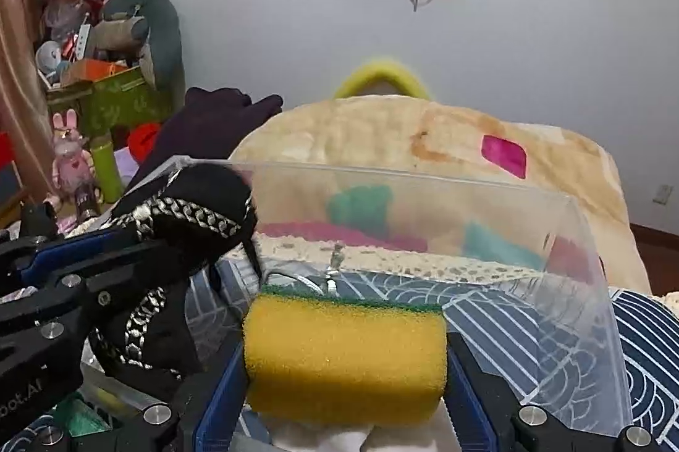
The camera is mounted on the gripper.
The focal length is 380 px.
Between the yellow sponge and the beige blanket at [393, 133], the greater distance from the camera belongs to the beige blanket.
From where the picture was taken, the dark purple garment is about 706mm away.
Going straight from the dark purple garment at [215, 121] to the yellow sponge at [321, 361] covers 712mm.
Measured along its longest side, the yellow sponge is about 57mm.
